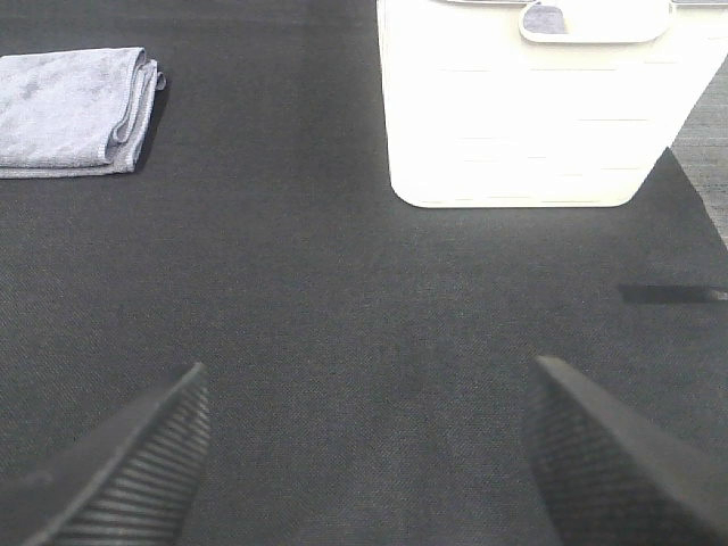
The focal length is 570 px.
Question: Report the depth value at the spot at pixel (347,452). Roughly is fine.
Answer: Its depth is about 14 in.

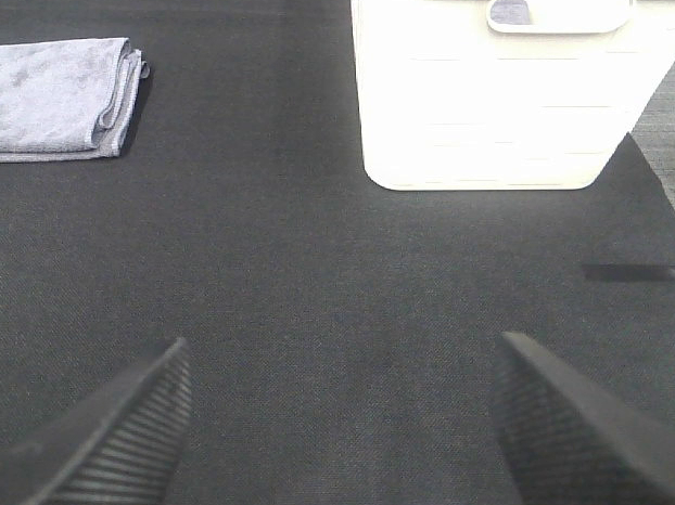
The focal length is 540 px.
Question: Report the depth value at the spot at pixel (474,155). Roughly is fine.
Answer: Its depth is about 17 in.

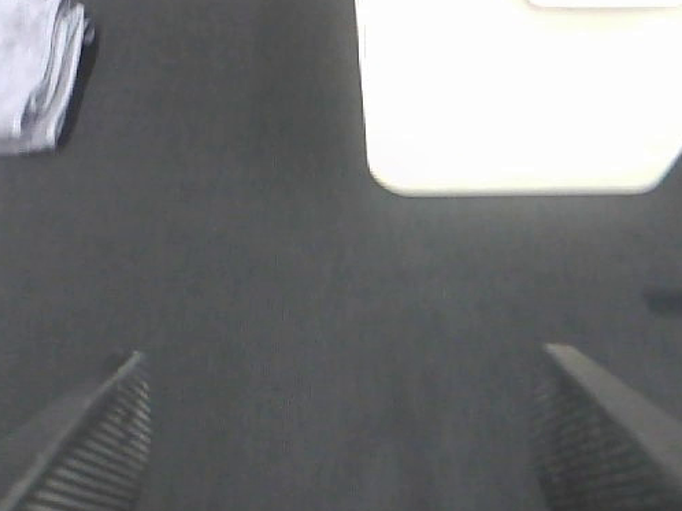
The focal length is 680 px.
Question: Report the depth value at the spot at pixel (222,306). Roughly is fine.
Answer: Its depth is about 17 in.

